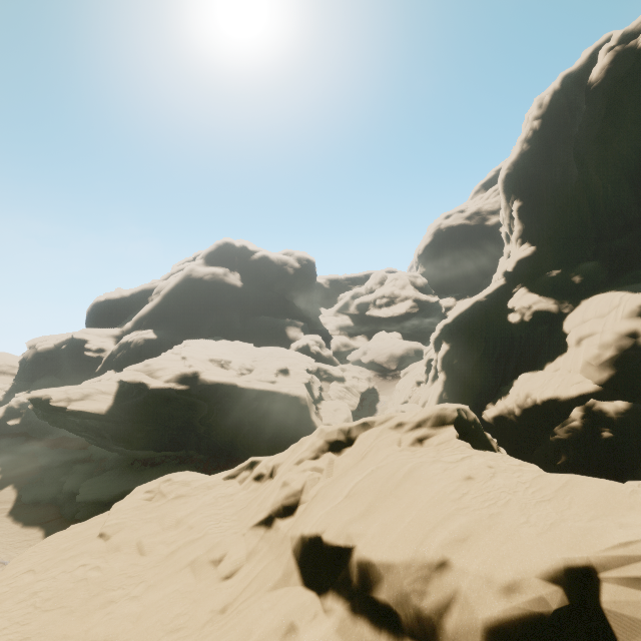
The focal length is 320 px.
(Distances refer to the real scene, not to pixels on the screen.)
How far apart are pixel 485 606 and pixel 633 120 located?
40462 millimetres

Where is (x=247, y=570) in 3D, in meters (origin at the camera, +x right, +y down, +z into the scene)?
(-2.33, 8.03, 10.30)

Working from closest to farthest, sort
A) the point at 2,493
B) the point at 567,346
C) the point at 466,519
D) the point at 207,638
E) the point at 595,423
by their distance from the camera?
1. the point at 466,519
2. the point at 207,638
3. the point at 595,423
4. the point at 567,346
5. the point at 2,493

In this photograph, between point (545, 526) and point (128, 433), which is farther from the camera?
point (128, 433)

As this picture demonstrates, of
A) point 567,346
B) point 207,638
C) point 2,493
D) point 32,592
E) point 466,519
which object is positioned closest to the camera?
point 466,519

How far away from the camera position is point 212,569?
1057 cm

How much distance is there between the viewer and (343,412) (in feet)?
150

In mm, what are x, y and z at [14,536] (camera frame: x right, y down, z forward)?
(-35204, 24833, 36875)

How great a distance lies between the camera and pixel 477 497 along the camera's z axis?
25.2 feet

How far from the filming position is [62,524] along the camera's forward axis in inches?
1521

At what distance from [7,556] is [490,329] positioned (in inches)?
2287

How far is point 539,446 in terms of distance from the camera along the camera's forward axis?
27688 mm

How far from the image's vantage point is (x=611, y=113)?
1117 inches

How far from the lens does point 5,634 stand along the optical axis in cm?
886

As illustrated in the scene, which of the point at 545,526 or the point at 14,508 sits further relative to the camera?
the point at 14,508

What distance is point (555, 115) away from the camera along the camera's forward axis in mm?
33500

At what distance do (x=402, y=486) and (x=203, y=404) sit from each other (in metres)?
35.5

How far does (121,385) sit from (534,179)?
5428 centimetres

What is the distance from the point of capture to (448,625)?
5.93 meters

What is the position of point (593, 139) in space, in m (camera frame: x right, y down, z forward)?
(25.77, -17.07, 30.27)

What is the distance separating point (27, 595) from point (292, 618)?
8857 millimetres

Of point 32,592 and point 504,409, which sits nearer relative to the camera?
point 32,592

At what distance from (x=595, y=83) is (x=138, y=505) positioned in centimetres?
4683
